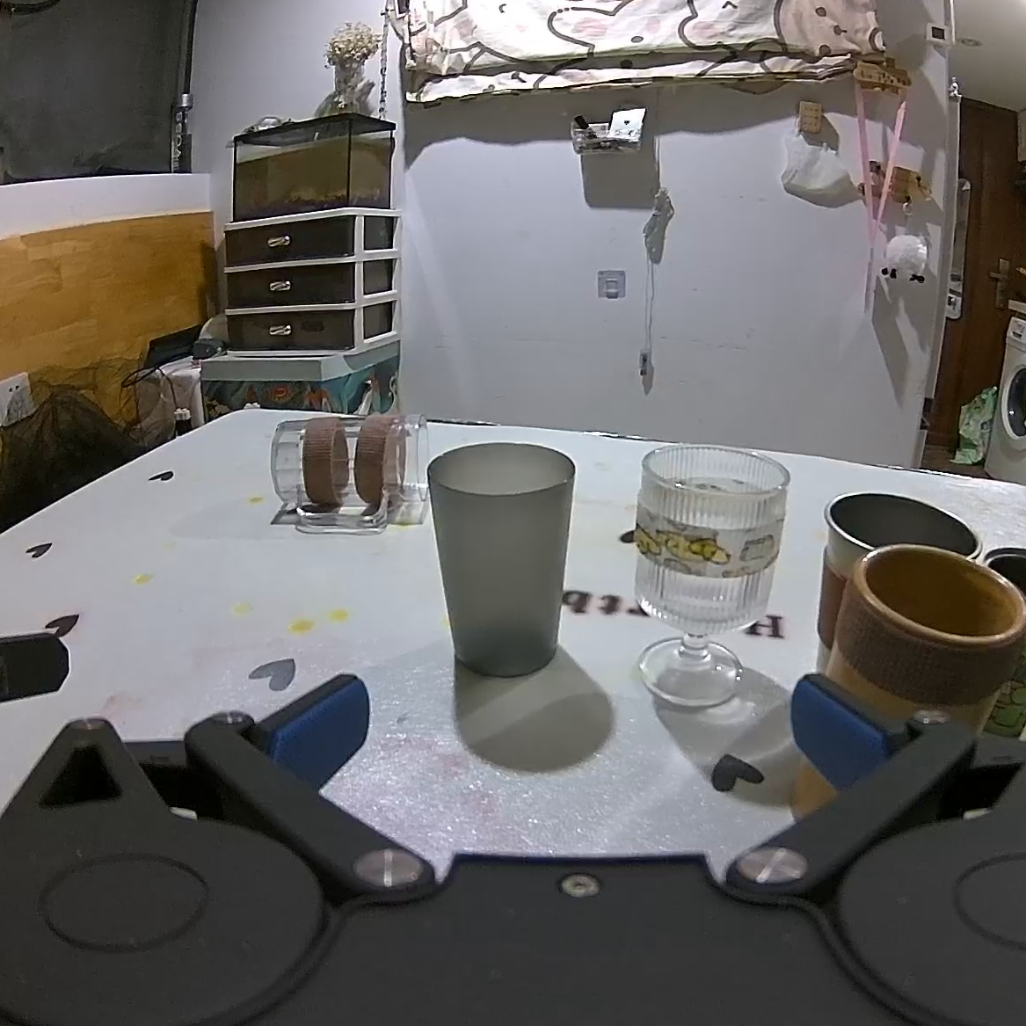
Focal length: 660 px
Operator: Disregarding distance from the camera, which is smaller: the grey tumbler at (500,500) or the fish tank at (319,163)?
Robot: grey tumbler
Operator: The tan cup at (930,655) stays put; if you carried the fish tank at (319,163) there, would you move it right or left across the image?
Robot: right
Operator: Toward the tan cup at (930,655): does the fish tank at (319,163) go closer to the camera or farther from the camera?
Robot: closer
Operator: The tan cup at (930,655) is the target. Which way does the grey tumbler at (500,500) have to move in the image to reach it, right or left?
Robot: right
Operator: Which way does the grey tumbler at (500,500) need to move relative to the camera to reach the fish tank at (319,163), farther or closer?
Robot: farther
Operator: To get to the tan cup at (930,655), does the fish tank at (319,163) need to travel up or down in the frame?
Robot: down
